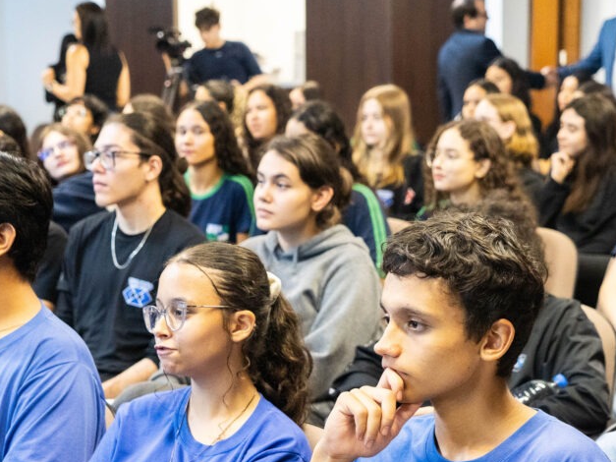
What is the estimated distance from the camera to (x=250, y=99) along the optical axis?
18.3 feet

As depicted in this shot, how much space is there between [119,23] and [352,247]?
733 centimetres

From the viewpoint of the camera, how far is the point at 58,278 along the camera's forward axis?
134 inches

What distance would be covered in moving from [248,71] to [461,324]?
6.48 m

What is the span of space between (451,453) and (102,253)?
1.93 m

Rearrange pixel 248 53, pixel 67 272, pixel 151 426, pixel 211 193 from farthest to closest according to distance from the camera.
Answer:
pixel 248 53 > pixel 211 193 > pixel 67 272 > pixel 151 426

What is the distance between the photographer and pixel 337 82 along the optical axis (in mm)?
8836

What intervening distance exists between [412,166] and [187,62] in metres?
3.31

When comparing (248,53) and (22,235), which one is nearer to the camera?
(22,235)

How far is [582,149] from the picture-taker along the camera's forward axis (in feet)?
14.3

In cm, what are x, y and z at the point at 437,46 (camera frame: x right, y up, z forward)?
(105, 149, 885)

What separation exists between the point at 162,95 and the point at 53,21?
472 centimetres

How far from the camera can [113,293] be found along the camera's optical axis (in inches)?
122

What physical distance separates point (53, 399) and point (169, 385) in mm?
710

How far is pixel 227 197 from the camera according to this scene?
4217 mm

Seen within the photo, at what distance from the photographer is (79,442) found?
1.81 meters

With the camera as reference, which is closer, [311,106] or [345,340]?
[345,340]

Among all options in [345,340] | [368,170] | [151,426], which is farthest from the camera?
[368,170]

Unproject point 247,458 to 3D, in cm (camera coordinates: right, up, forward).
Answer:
(-9, -35, 167)

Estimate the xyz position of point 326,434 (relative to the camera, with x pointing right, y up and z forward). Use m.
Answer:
(0.02, -0.26, 1.37)

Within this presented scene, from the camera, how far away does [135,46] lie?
9.74 metres

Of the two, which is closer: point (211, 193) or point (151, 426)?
point (151, 426)

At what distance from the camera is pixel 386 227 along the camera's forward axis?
3.85m
